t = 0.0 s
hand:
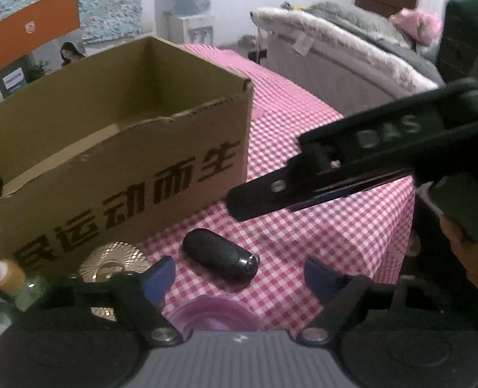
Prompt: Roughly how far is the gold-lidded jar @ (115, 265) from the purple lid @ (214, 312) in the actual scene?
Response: roughly 3.0 inches

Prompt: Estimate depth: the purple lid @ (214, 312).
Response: roughly 6.6 inches

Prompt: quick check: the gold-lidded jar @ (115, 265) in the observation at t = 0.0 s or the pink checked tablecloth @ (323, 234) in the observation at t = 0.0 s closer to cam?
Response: the gold-lidded jar

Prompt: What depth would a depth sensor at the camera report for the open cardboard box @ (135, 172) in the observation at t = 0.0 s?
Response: roughly 5.9 inches

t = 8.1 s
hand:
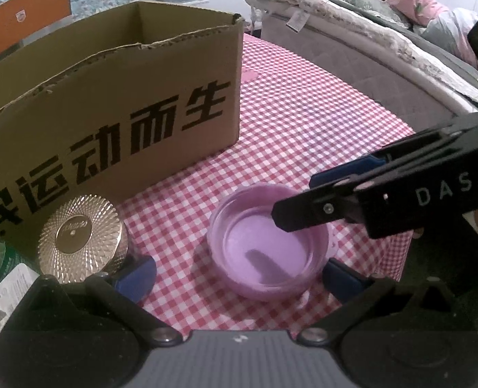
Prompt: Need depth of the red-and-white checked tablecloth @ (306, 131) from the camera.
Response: roughly 9.1 inches

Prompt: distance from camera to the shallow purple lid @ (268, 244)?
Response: roughly 6.0 inches

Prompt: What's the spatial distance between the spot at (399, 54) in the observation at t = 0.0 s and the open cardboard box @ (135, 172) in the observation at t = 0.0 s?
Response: roughly 24.7 inches

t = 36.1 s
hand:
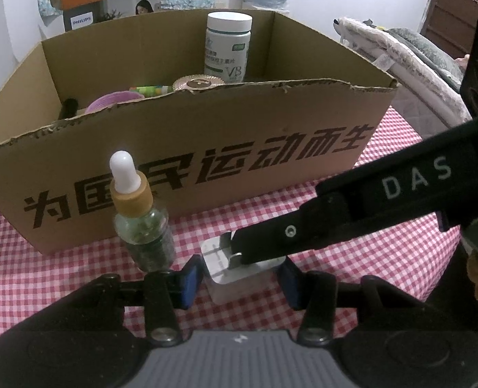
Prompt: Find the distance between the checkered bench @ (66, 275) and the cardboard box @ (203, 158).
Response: roughly 5.2 inches

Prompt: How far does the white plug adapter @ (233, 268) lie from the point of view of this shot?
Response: roughly 4.7 inches

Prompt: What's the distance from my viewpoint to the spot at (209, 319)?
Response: roughly 5.8 inches

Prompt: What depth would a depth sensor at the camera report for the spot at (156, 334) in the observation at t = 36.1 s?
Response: roughly 2.4 inches

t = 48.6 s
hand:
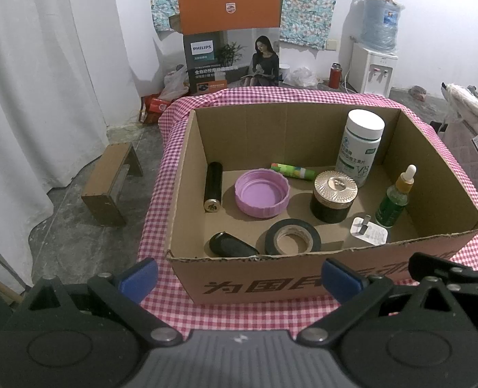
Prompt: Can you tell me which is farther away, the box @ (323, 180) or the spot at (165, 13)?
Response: the spot at (165, 13)

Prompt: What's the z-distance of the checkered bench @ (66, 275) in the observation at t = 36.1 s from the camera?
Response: roughly 5.9 inches

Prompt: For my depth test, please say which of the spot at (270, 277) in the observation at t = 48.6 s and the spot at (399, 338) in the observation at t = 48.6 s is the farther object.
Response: the spot at (270, 277) in the observation at t = 48.6 s

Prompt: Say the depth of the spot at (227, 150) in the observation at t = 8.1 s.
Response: roughly 8.3 inches

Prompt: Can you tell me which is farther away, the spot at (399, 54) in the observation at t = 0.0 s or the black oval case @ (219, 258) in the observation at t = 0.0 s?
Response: the spot at (399, 54) in the observation at t = 0.0 s

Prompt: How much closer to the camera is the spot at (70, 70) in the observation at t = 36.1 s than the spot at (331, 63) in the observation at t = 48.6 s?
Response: 53.5 inches

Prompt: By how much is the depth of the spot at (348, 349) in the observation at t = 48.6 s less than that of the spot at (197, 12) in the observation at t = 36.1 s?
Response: 7.6 inches

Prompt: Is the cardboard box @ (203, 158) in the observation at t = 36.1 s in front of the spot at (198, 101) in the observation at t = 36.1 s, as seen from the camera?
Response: no

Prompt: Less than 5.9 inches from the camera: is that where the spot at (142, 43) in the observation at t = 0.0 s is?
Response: no

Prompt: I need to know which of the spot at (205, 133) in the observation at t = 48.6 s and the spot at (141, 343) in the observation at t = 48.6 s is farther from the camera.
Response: the spot at (205, 133) in the observation at t = 48.6 s

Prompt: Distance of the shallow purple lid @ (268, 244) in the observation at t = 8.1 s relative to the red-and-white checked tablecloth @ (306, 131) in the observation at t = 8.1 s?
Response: roughly 5.0 inches

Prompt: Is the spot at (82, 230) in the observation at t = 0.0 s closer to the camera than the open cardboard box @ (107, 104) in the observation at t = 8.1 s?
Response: no

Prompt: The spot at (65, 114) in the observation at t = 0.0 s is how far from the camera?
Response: roughly 10.3 inches

